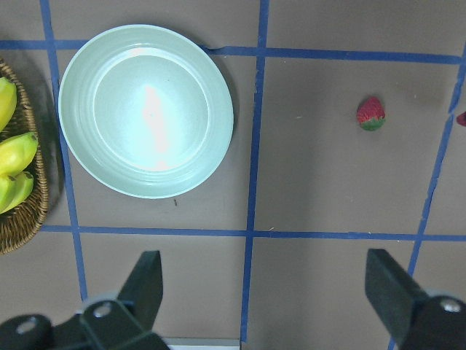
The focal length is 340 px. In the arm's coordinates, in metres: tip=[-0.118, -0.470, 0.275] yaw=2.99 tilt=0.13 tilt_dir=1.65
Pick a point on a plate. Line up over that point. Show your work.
Plate: pixel (146, 109)
Where the gripper would land: (245, 132)
Offset right in the image ≈ -0.116 m
Offset up in the image ≈ 0.032 m
Image right, in the arm's axes = (cos(yaw), sin(yaw)) = (cos(2.99), sin(2.99)) = (-0.989, 0.151)
Image up, in the arm's axes = (-sin(yaw), cos(yaw)) = (-0.151, -0.989)
Move = offset right * image right + offset up * image up = -0.116 * (-0.989, 0.151) + 0.032 * (-0.151, -0.989) = (0.110, -0.049) m
New position = tip + move = (-0.118, -0.470) + (0.110, -0.049) = (-0.008, -0.519) m
Length of the move = sqrt(0.110^2 + (-0.049)^2) = 0.120 m
Lined up to begin with (within 0.02 m)? 0.120 >= 0.02, so no
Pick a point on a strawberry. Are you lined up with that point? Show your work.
Strawberry: pixel (371, 113)
Where the gripper would land: (245, 132)
Offset right in the image ≈ 0.144 m
Offset up in the image ≈ 0.024 m
Image right, in the arm's axes = (cos(yaw), sin(yaw)) = (cos(2.99), sin(2.99)) = (-0.989, 0.151)
Image up, in the arm's axes = (-sin(yaw), cos(yaw)) = (-0.151, -0.989)
Move = offset right * image right + offset up * image up = 0.144 * (-0.989, 0.151) + 0.024 * (-0.151, -0.989) = (-0.146, -0.002) m
New position = tip + move = (-0.118, -0.470) + (-0.146, -0.002) = (-0.264, -0.472) m
Length of the move = sqrt((-0.146)^2 + (-0.002)^2) = 0.146 m
Lined up (within 0.02 m)? 0.146 >= 0.02, so no
